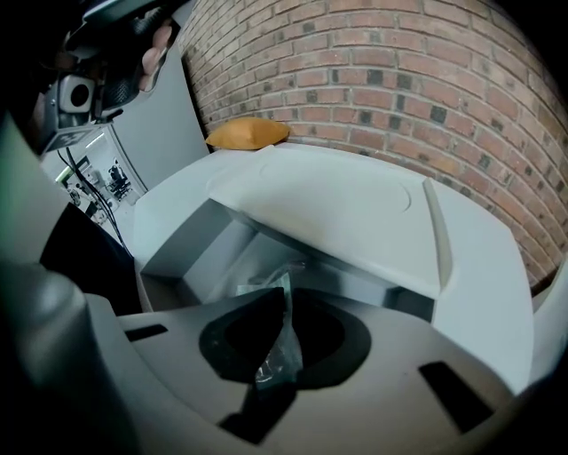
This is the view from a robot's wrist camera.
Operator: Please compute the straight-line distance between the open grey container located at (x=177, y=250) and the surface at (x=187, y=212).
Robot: 48 millimetres.
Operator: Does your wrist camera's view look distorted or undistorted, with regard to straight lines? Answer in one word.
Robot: Distorted
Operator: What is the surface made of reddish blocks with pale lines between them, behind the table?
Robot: It is a brick wall.
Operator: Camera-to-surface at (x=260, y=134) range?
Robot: 392 millimetres.
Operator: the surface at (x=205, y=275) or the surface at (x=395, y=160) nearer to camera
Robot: The surface at (x=205, y=275).
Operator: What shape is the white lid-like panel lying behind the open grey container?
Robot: It is roughly rectangular and flat.
